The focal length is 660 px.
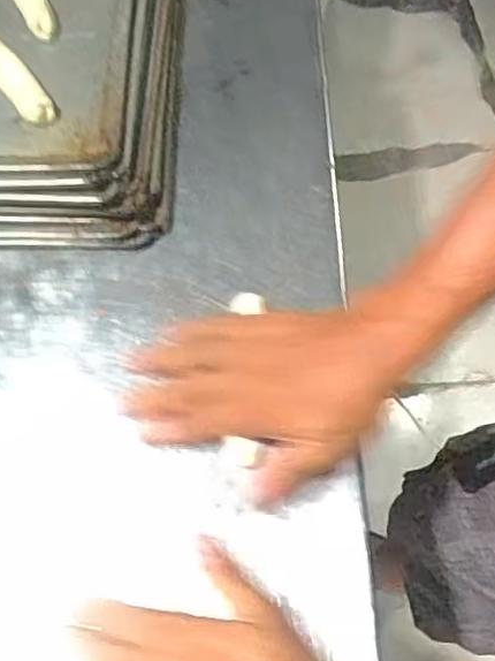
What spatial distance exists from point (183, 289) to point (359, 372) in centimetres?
14.4

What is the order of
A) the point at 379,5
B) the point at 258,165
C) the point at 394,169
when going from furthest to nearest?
the point at 379,5, the point at 394,169, the point at 258,165

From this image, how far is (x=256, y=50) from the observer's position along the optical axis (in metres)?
0.576

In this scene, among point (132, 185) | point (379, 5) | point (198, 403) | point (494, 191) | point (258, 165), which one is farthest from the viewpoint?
point (379, 5)

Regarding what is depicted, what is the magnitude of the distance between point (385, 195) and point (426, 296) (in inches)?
48.45

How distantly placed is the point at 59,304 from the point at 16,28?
205mm

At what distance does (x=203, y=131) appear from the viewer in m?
0.523

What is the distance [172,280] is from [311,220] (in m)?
0.118

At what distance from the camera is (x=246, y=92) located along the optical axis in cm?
54.8

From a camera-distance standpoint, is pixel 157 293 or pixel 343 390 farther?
pixel 157 293

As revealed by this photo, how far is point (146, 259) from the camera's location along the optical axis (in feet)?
1.569

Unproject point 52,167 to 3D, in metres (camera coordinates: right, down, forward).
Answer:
(-0.126, -0.105, 0.428)

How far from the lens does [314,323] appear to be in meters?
0.412

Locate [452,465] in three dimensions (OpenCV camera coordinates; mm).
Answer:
(206, 137, 678)

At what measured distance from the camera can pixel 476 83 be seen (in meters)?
1.677

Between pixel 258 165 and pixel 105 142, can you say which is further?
pixel 258 165

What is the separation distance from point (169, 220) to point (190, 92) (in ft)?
0.405

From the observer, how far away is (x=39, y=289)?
1.521 ft

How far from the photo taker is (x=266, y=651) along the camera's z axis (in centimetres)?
32.2

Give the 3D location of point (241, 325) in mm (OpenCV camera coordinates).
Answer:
(-4, -3, 426)

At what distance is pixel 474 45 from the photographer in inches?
67.50

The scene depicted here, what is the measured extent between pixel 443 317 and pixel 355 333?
1.99 inches

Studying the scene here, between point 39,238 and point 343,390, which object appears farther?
point 39,238
